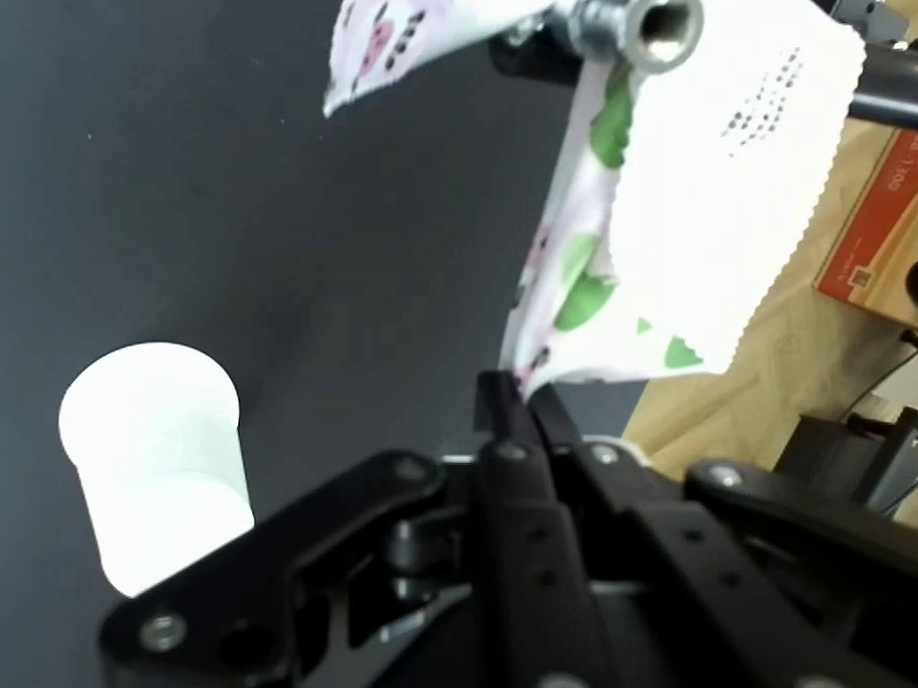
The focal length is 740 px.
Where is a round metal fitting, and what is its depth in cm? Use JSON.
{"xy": [657, 25], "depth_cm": 12.5}
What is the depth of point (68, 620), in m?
0.420
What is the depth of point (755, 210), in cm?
14.3
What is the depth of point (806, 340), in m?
1.689
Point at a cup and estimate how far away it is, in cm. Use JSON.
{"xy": [159, 467], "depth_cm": 30.3}
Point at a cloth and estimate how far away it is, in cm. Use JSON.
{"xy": [703, 206], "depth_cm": 14.0}
